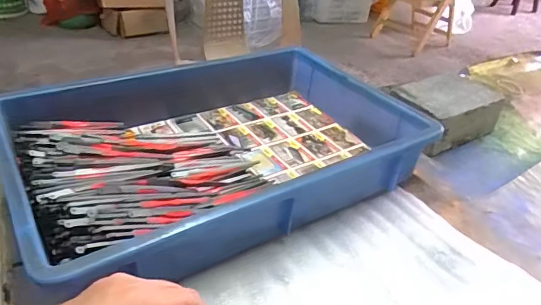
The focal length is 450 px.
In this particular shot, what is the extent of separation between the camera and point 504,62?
0.924 meters

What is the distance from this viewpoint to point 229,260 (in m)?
0.421

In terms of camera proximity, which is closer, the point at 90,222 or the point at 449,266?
the point at 90,222

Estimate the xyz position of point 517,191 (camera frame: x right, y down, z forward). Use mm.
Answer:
(310, 49, 562)

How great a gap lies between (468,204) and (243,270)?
0.291 metres

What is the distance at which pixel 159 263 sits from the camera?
353 mm

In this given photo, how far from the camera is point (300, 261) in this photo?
428 mm

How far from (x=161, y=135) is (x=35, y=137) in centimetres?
15.2

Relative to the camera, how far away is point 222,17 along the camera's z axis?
4.144ft

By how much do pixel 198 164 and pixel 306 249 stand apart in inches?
6.08

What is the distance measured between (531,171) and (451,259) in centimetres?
24.6

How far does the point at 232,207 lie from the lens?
0.370 metres

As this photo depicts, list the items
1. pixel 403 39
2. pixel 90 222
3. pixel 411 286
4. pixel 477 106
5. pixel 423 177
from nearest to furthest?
pixel 90 222 < pixel 411 286 < pixel 423 177 < pixel 477 106 < pixel 403 39

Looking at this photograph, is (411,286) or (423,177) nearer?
(411,286)

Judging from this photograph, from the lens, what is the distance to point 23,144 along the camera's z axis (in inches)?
18.01

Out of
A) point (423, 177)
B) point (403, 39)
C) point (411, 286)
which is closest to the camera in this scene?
point (411, 286)

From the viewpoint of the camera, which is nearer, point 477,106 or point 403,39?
point 477,106

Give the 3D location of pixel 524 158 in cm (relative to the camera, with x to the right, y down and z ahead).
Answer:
(36.2, 0.8, 63.7)

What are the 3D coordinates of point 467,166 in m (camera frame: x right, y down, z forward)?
(0.262, 0.019, 0.595)

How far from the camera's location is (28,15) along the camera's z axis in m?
2.484

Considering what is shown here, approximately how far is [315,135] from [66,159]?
1.047 feet

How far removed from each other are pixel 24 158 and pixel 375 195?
1.236 feet

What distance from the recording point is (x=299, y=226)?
1.518 feet
